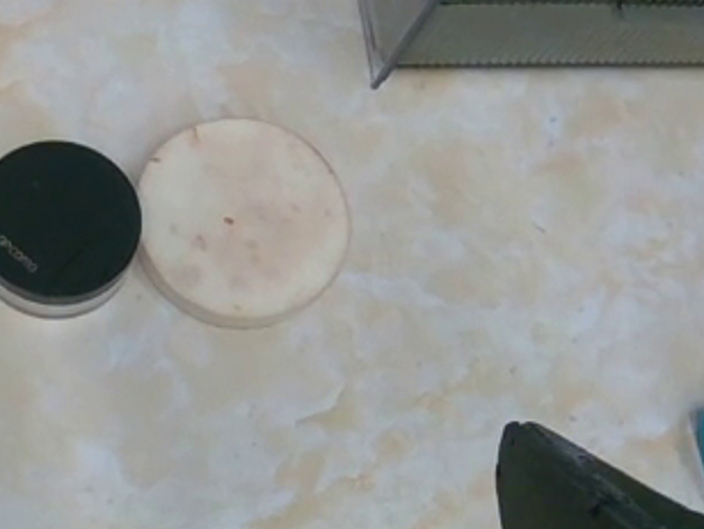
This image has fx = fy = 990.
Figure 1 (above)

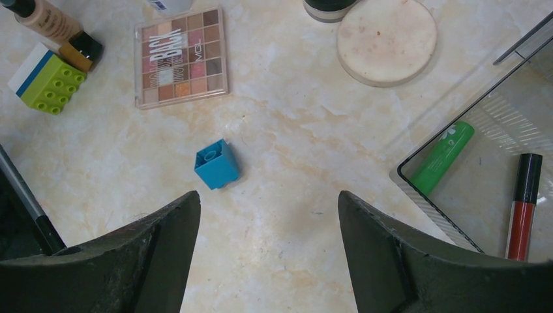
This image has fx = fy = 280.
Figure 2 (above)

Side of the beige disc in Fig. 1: left.
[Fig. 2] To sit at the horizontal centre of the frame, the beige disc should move left.
